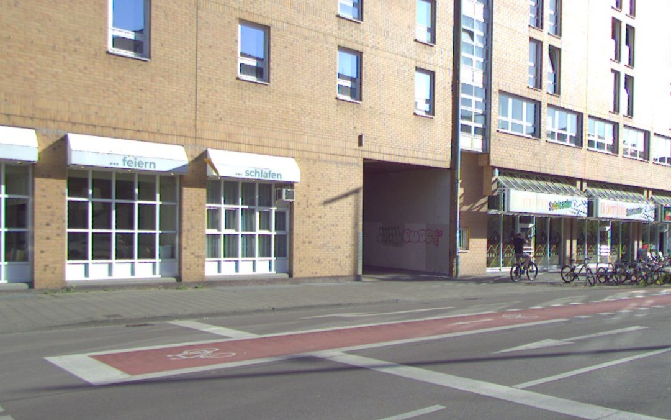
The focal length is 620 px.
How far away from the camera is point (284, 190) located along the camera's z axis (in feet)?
65.2

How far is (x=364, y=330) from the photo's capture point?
10764mm

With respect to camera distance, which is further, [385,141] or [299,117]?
[385,141]

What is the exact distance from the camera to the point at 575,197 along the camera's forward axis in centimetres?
3010

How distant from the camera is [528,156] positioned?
28.5 meters

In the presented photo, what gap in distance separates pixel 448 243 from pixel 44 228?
1549cm

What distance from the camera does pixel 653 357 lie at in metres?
8.06

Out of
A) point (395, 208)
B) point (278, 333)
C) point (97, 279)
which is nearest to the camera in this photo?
point (278, 333)

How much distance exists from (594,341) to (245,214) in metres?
12.5

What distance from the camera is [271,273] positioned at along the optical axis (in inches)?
781

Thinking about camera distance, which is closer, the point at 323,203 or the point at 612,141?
the point at 323,203

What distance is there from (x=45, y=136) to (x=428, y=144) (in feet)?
45.6

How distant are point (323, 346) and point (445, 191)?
17594mm

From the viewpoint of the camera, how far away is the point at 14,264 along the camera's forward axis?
1548 cm

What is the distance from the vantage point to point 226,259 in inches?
751

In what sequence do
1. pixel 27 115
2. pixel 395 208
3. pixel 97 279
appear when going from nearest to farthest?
pixel 27 115, pixel 97 279, pixel 395 208

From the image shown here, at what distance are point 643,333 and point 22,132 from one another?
14.3m

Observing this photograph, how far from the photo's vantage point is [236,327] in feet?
36.8

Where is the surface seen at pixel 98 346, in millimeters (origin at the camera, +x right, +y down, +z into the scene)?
(-3483, 1938, 9143)

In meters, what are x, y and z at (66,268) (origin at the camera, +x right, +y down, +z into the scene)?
(-6.95, 1.47, 16.20)

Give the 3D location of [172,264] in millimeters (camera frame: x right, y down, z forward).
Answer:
(-4697, 1543, 17981)

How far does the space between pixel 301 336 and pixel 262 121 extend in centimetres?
1085
